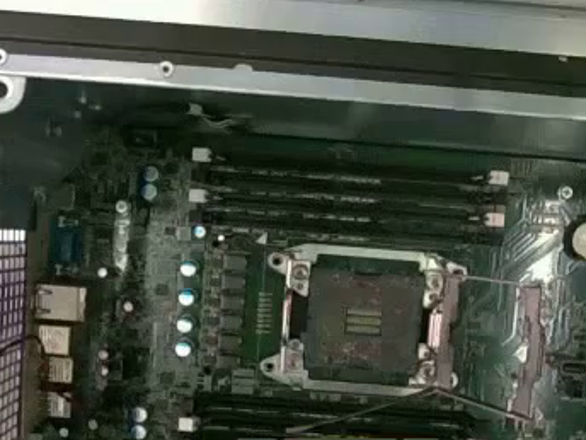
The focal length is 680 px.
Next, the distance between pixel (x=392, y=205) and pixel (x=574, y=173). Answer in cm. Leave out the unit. 9.7
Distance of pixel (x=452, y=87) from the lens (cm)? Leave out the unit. 20.4
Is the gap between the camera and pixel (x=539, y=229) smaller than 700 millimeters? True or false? True.
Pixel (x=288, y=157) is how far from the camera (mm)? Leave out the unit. 354
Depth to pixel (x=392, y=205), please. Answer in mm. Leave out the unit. 352
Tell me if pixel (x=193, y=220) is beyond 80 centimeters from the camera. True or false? False.
